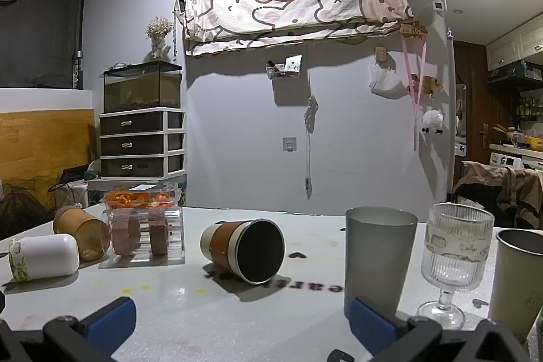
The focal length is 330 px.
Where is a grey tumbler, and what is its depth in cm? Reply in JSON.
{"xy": [380, 235], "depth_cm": 28.5}
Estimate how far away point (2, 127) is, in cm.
103.6
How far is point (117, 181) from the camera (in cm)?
124.7
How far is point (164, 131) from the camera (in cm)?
124.7
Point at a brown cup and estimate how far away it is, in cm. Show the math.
Position in the image: (249, 249)
Endpoints: (205, 256), (284, 249)
Size in pixels = √((284 − 205)² + (256 − 249)²) = 79 px
True size ≈ 10.9 cm
Distance from the camera = focal length × true size ÷ size in pixels = 330 × 10.9 ÷ 79 = 45.5 cm
